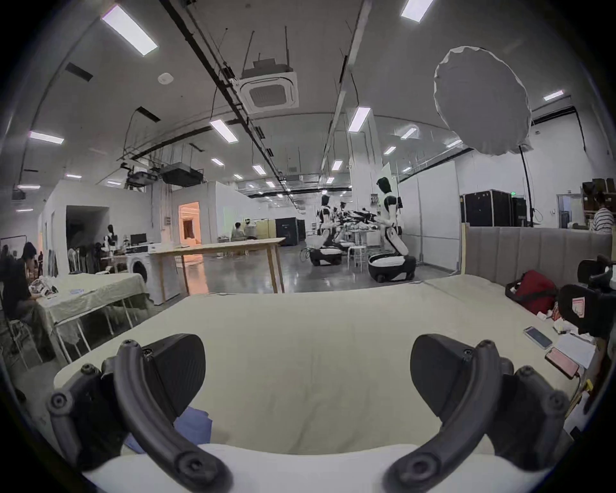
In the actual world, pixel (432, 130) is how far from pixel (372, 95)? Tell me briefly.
Around 3.67 metres.
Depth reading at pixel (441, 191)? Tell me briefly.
2.36 metres or so.
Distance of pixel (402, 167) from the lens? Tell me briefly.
Roughly 8.19 metres from the viewpoint.
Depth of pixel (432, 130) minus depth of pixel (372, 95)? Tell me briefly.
Roughly 1.44 metres farther from the camera.
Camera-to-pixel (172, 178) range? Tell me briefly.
5.09 metres or so.
